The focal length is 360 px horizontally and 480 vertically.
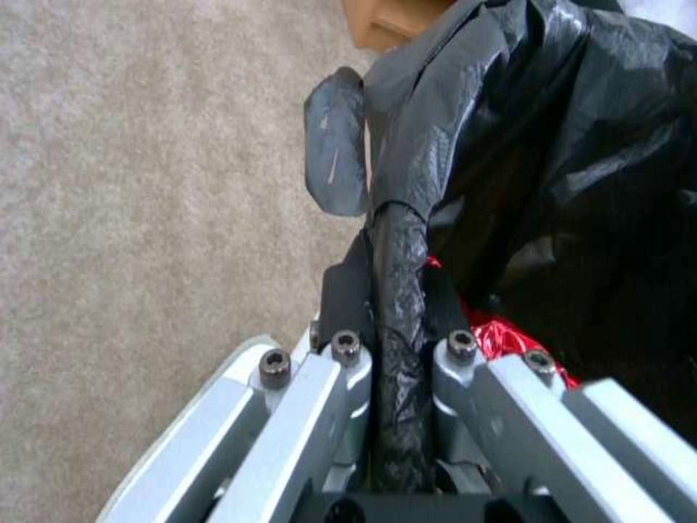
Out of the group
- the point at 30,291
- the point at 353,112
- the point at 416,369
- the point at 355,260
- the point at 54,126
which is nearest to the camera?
the point at 416,369

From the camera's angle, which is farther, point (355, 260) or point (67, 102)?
point (67, 102)

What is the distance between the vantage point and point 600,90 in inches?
6.04

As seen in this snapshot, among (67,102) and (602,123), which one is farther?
(67,102)

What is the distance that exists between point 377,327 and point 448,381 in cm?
2.1

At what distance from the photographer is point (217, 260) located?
1.570 feet

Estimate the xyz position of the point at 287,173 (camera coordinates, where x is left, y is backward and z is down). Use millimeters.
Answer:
(105, -593, -109)

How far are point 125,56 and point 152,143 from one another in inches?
5.01

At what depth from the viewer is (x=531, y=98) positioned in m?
0.149

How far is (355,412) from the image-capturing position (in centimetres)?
8.5

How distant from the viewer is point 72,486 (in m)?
0.330

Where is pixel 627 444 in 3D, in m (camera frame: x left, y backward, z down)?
(-0.052, -0.065, 0.026)

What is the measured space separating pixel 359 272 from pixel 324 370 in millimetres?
40

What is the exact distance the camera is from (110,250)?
0.421 m

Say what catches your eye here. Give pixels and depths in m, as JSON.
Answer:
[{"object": "bin", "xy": [566, 145], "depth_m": 0.164}]

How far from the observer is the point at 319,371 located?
3.08 inches

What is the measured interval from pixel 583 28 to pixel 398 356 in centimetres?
13.5

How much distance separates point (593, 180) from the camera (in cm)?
16.9
